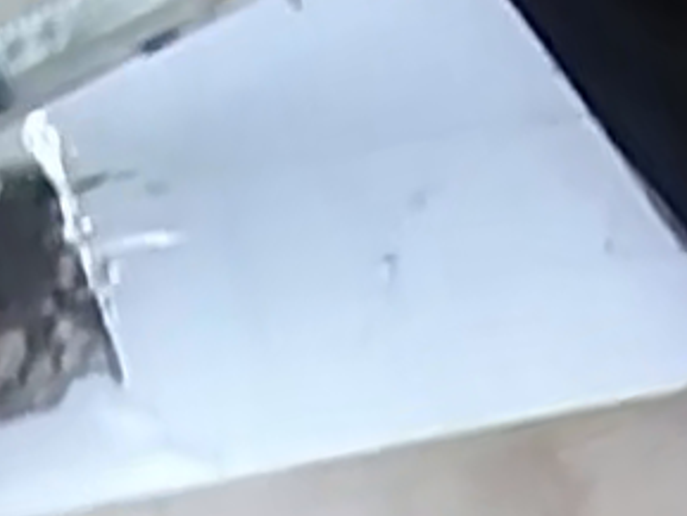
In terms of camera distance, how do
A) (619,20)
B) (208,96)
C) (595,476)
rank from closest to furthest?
(595,476) → (208,96) → (619,20)

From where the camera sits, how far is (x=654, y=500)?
0.328 meters

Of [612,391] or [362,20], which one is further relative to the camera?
[362,20]

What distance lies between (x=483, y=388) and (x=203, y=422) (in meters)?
0.056

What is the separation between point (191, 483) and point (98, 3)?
0.097 metres

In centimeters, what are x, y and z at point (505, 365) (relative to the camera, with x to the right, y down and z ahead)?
(3.3, 2.2, 36.0)

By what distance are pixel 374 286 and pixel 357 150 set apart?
44 mm

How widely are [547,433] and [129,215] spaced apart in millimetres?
118

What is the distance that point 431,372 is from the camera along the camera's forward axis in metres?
0.361

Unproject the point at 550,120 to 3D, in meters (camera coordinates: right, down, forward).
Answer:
(0.050, -0.033, 0.423)

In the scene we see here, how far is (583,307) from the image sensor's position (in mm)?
373

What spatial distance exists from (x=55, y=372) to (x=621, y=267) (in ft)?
0.400

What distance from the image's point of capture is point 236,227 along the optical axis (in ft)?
1.320

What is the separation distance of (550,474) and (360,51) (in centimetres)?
15.0

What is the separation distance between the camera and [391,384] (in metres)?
0.360

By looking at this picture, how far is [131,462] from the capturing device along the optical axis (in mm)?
349

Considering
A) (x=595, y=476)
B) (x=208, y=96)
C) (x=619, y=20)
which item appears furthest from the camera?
(x=619, y=20)

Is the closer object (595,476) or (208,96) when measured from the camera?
(595,476)

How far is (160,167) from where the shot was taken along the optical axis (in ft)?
1.387

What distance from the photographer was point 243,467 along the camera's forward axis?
34.6 cm

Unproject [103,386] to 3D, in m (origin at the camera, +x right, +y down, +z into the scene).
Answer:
(-0.049, 0.026, 0.366)

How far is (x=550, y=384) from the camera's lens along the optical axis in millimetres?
355

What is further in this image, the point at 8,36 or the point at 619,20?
the point at 619,20
